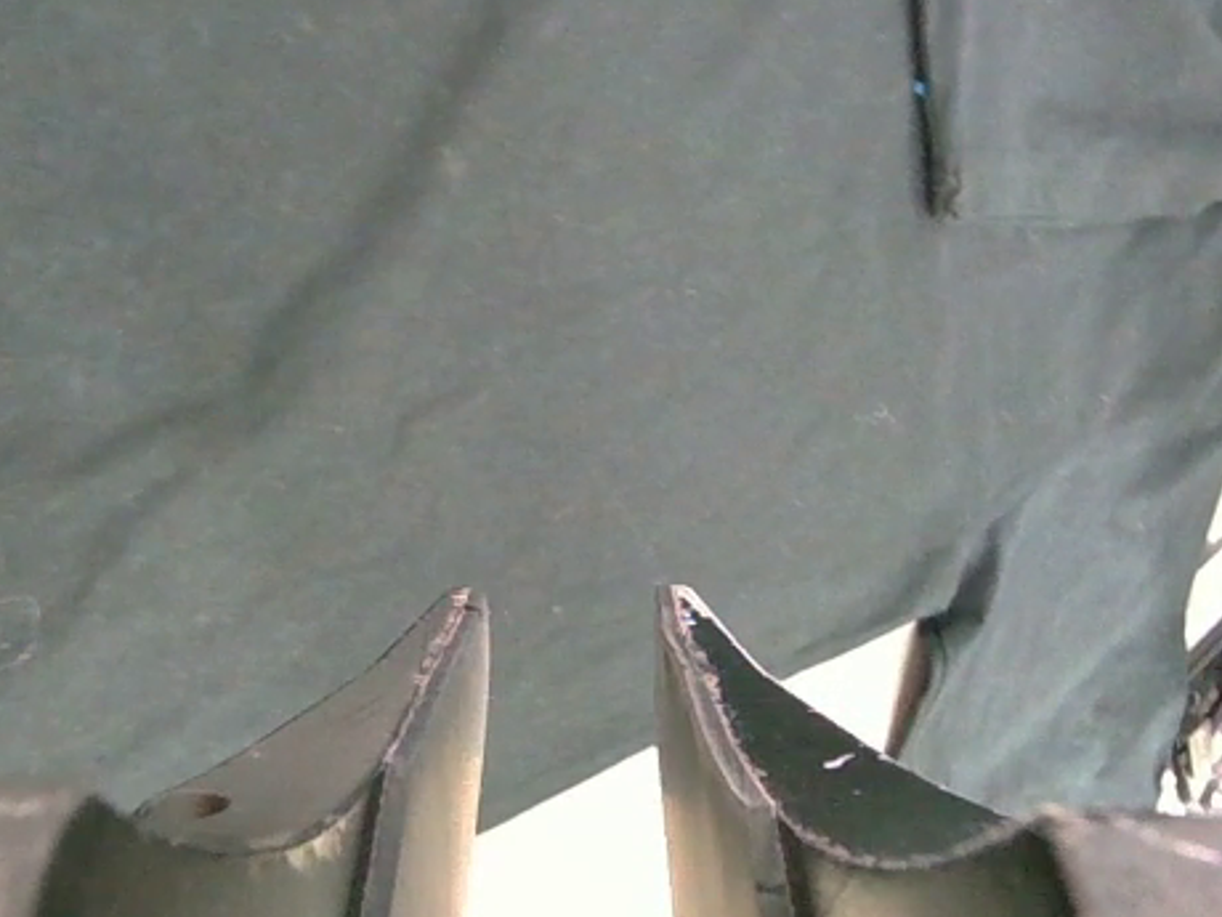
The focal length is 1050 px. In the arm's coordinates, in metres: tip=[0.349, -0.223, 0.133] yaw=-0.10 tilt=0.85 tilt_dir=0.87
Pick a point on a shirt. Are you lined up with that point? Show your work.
Shirt: at (362, 240)
Where the gripper would land if lowered vertically: (284, 484)
Gap right in the picture ≈ 0.021 m
Gap up in the picture ≈ 0.055 m
Picture right, in the arm's axes = (cos(yaw), sin(yaw)) = (cos(-0.10), sin(-0.10)) = (0.995, -0.100)
Picture up, in the arm's axes = (-sin(yaw), cos(yaw)) = (0.100, 0.995)
Move = gap right × picture right + gap up × picture up = 0.021 × (0.995, -0.100) + 0.055 × (0.100, 0.995) = (0.026, 0.053) m
New position = tip + move = (0.349, -0.223) + (0.026, 0.053) = (0.375, -0.170) m
Distance to move = √(0.026² + 0.053²) = 0.059 m
Lined up (within 0.02 m)? 0.059 ≥ 0.02, so no
